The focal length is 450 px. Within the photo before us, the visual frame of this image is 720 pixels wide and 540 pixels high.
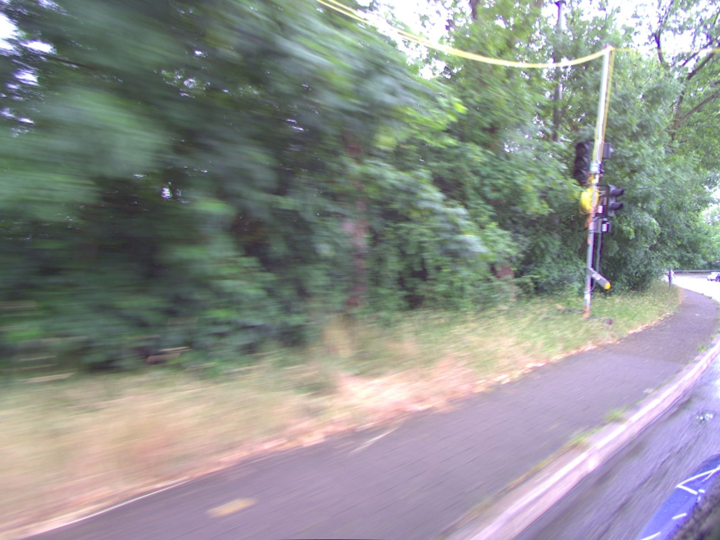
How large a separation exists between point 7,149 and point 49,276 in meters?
1.98

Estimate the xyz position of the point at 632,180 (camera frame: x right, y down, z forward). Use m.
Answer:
(7.34, -2.32, 12.50)

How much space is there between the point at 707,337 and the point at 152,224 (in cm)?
1091

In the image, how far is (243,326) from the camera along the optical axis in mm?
5136

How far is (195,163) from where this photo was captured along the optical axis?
11.3 ft

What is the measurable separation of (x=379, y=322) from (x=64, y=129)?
193 inches

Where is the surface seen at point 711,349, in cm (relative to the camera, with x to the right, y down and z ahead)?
(614, 134, 825)

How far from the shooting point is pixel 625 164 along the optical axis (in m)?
11.3

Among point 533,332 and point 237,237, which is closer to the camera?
point 237,237

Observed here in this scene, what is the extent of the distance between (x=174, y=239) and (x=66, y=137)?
5.70ft

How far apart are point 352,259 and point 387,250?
571mm

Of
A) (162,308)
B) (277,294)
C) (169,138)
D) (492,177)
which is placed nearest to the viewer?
(169,138)

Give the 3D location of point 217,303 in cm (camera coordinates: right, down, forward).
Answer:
(-158, 35, 484)

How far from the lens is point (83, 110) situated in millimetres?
2282

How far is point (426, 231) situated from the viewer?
22.9 ft

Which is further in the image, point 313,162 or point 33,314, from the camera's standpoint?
point 313,162

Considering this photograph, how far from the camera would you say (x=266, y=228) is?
5948mm

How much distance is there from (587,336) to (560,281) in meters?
3.59

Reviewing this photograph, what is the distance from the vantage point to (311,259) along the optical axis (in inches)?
230

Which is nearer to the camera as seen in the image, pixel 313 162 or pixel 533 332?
pixel 313 162

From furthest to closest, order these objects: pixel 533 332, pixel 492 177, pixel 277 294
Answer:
pixel 492 177, pixel 533 332, pixel 277 294

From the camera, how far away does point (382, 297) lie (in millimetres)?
6607

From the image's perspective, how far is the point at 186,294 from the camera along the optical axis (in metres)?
4.37
